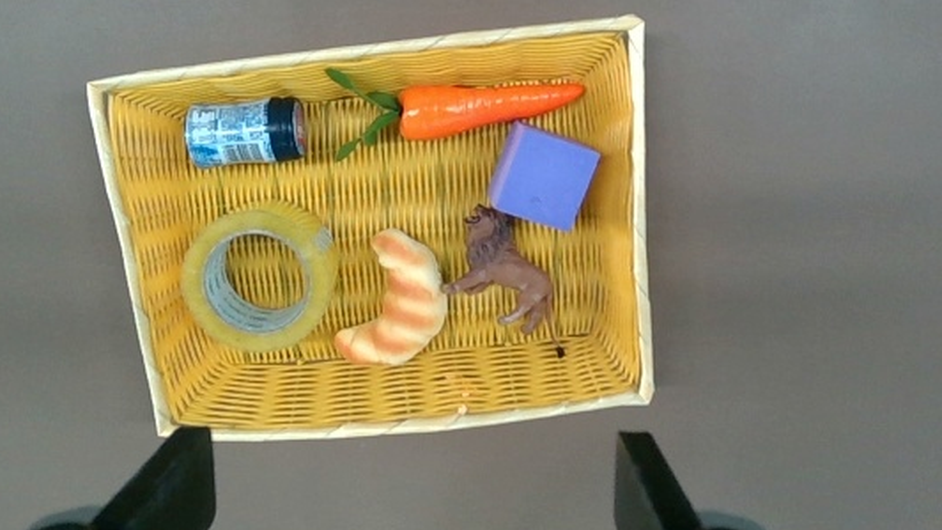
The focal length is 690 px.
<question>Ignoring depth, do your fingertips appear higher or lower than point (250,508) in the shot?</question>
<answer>The fingertips are higher in the shot.</answer>
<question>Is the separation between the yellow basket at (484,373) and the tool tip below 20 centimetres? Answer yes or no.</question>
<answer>no</answer>
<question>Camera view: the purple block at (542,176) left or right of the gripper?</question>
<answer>Hmm, right.</answer>
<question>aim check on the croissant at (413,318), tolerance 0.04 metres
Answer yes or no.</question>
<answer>no</answer>
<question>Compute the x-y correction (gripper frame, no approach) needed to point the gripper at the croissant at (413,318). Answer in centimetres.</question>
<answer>To center the croissant at (413,318) on the tool axis, the gripper moves 2.7 centimetres to the left and 7.7 centimetres down.</answer>
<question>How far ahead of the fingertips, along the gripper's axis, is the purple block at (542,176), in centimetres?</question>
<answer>33.4 centimetres.</answer>
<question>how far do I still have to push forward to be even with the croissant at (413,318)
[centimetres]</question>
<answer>The croissant at (413,318): 36.6 centimetres.</answer>
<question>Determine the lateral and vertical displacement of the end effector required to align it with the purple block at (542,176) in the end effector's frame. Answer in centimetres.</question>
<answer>To center the purple block at (542,176) on the tool axis, the gripper moves 6.8 centimetres to the right and 3.7 centimetres up.</answer>
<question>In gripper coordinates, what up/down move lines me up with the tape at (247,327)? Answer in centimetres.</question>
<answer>The TCP, moving up or down in the end effector's frame to center on the tape at (247,327), needs to go 8.3 centimetres down.</answer>
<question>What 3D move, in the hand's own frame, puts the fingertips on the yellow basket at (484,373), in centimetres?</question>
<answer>Move the gripper 2.9 centimetres to the right, 12.7 centimetres down and 37.9 centimetres forward.</answer>
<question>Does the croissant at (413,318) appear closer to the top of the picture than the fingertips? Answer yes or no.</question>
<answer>Yes.</answer>
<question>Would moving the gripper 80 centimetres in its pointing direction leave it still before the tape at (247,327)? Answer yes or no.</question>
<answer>no</answer>
